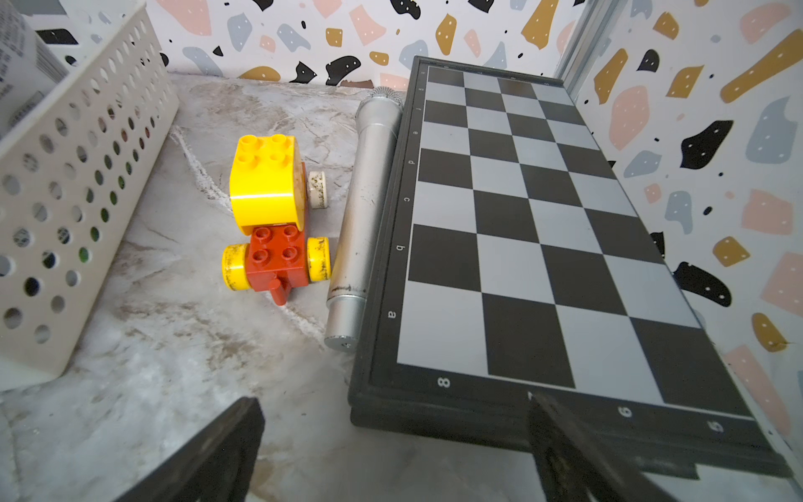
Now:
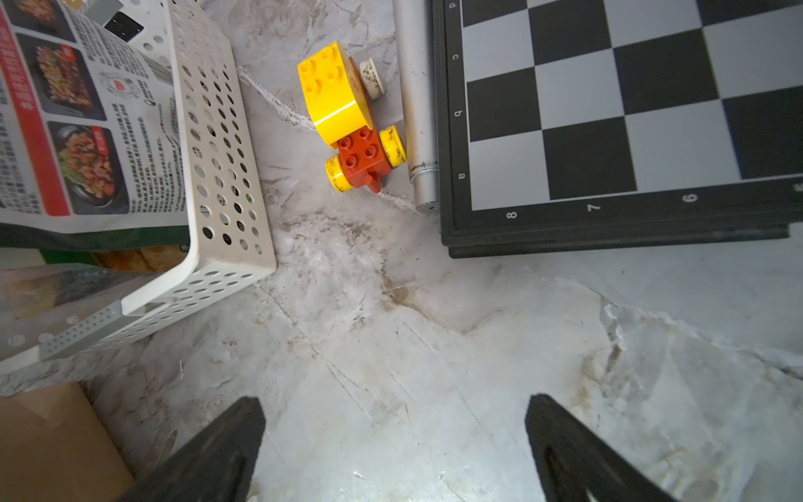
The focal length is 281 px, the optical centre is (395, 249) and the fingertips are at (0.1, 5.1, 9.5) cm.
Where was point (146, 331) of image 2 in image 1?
out of view
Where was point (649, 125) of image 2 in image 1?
[577, 321]
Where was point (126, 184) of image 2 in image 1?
out of view
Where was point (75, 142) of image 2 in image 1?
out of view
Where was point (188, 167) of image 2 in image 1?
out of view
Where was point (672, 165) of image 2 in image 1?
[603, 369]
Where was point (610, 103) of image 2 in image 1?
[542, 290]
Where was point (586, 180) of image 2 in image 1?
[524, 361]
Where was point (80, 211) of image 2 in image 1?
out of view
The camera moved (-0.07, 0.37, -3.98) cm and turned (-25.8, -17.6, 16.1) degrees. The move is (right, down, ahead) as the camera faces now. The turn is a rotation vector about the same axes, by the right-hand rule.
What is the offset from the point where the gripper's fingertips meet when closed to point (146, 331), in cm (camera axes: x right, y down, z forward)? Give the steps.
Match in image 1: out of view, so can't triangulate
Depth ≈ 24.5 cm
Right of the camera ≈ -21.8 cm
Down from the camera ≈ 6.7 cm
Offset = (right, down, depth) − fingertips = (-21.8, 6.7, 24.5) − (0.1, 5.1, 9.5) = (-21.9, 1.6, 15.0) cm
Between the fingers? no
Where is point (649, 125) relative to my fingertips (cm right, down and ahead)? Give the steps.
Match in image 1: (577, 321)
Lens distortion: small
Without the rotation = (577, 321) rotated by (25.8, 17.6, -16.1) degrees = (745, 106)
Disparity in x = 745 − 649 = 96 px
Pixels from centre = 745 − 395 = 350 px
Depth = (focal length × move right − pixels from centre × move ahead) ÷ disparity = (281 × (-0.07) − 350 × (-3.98)) ÷ 96 = (-19.67 − (-1393)) ÷ 96 = 1373.33 ÷ 96 = 14.3 cm
Right of the camera ≈ 13.0 cm
Down from the camera ≈ -5.9 cm
Offset = (right, down, depth) − fingertips = (13.0, -5.9, 14.3) − (0.1, 5.1, 9.5) = (12.9, -11.0, 4.8) cm
Between the fingers? no
